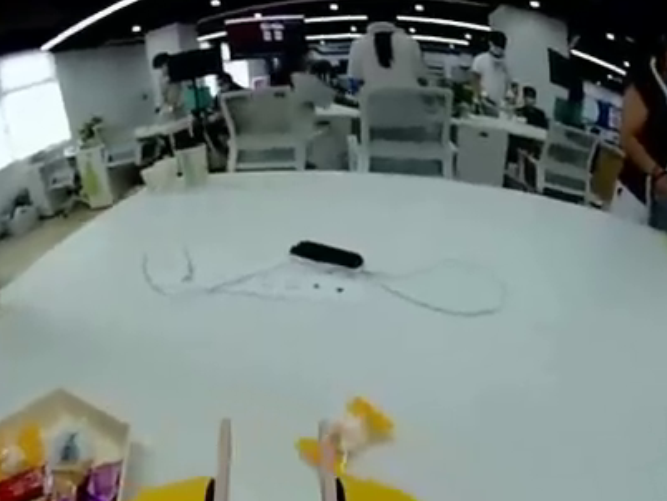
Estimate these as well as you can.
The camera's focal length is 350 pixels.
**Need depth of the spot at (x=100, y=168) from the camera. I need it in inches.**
121.7 in.

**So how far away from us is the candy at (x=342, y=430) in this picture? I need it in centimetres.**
25.0 cm.

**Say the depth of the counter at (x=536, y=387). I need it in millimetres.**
304 mm.

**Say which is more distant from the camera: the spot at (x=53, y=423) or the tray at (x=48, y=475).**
The spot at (x=53, y=423).

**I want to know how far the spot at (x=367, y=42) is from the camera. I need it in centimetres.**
180.9 cm.

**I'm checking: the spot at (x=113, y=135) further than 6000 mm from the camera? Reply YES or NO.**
NO.

